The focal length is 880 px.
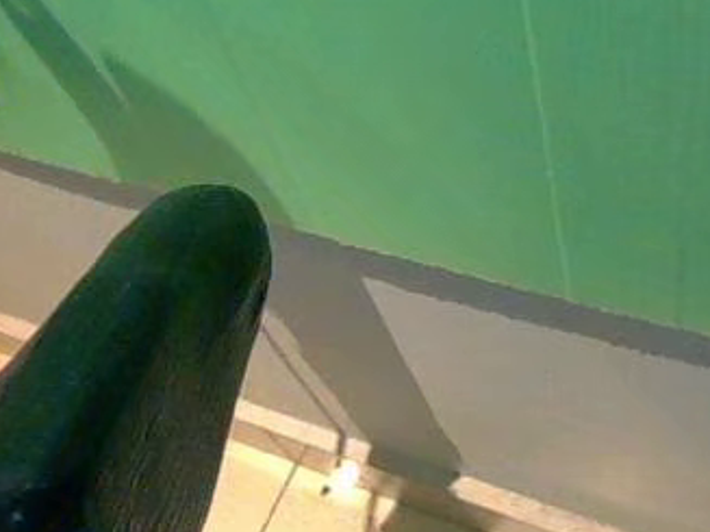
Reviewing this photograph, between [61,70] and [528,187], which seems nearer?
[528,187]

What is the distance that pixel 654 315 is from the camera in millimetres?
330

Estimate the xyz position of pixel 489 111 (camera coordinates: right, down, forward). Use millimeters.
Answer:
(43, -49, 273)

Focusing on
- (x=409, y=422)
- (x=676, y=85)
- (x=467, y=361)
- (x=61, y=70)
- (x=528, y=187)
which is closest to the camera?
(x=676, y=85)

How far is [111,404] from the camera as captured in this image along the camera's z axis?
67 mm

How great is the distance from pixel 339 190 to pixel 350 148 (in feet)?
0.113

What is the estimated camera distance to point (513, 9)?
0.758 ft

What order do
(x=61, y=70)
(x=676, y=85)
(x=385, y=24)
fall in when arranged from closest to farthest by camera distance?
(x=676, y=85)
(x=385, y=24)
(x=61, y=70)

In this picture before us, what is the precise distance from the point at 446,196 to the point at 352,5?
93mm

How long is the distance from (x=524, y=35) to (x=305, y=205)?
176 millimetres

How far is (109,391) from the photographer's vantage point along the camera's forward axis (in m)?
0.068

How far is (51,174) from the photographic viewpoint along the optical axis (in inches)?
21.06

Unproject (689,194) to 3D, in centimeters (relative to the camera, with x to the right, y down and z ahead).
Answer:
(10.3, -2.2, 25.9)

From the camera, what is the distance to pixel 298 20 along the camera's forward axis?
283 millimetres

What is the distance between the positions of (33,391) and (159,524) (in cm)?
1.6

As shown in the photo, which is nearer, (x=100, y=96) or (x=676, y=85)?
(x=676, y=85)

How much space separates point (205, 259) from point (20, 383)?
24 mm

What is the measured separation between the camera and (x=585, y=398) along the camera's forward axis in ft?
1.516

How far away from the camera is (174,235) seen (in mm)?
88

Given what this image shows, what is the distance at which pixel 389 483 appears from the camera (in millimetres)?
793

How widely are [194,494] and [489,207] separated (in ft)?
0.817

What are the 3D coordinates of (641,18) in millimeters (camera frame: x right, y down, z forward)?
(73, -63, 212)

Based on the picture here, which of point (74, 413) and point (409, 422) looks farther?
point (409, 422)
